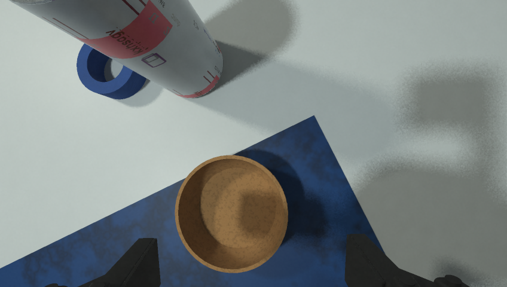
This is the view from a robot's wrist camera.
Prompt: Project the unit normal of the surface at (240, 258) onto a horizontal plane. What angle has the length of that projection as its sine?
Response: 69°

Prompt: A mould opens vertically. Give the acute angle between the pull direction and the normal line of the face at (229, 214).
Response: 0°

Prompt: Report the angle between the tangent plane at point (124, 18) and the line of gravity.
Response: 0°

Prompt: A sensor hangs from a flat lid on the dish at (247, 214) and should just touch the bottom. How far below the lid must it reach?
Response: 2.1 cm

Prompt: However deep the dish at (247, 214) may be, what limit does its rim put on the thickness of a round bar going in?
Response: 7.2 cm

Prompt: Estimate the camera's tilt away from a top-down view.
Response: 9°

